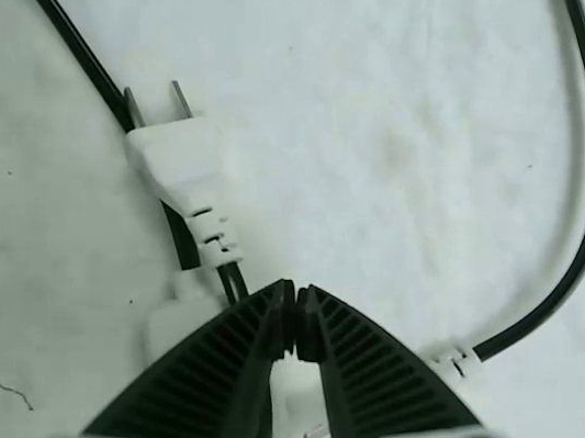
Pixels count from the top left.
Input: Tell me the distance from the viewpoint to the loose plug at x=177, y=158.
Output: 13.8 cm
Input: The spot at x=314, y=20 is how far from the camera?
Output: 14.9 cm
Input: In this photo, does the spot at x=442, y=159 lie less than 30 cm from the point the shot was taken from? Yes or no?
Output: yes
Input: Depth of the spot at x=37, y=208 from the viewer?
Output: 15.1 cm
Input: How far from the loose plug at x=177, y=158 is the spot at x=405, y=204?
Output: 6.9 cm
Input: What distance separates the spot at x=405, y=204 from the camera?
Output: 15.2 cm
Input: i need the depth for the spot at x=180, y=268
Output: 14.9 cm
